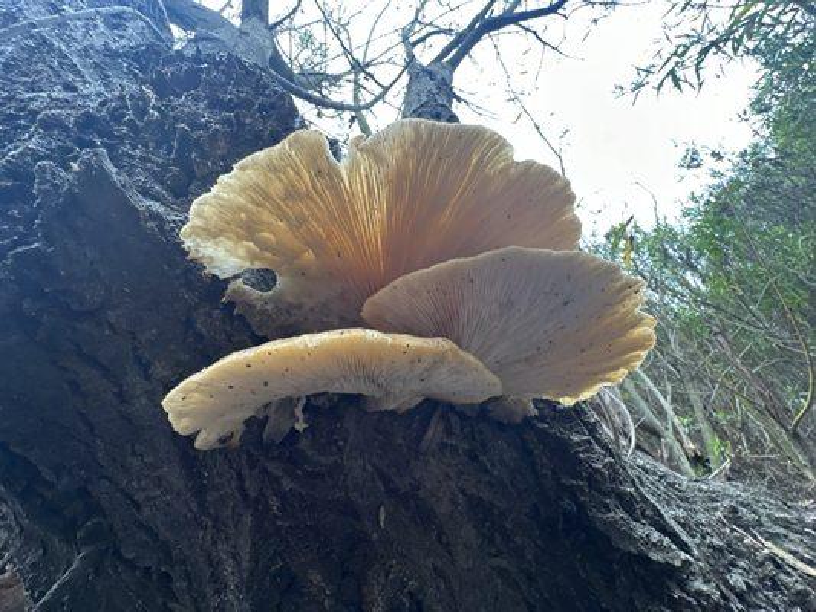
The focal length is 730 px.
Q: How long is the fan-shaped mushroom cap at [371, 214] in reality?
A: 143 mm.
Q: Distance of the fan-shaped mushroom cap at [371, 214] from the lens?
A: 270 mm.
